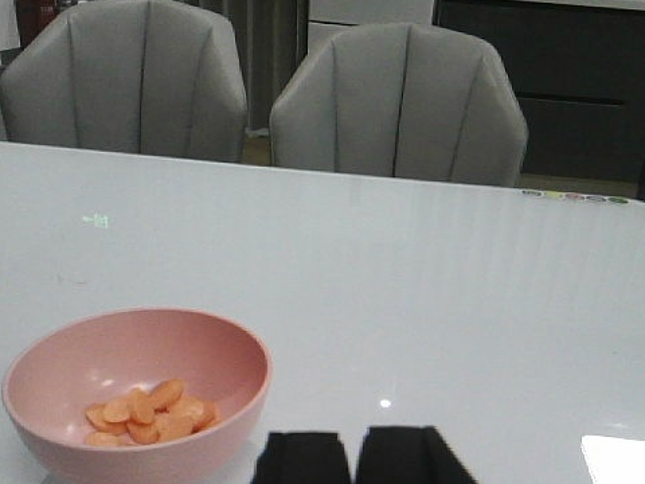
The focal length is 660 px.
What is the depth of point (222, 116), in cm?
127.1
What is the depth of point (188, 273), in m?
0.602
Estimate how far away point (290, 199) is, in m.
0.808
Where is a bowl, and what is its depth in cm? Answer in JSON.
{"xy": [109, 354], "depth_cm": 41.1}
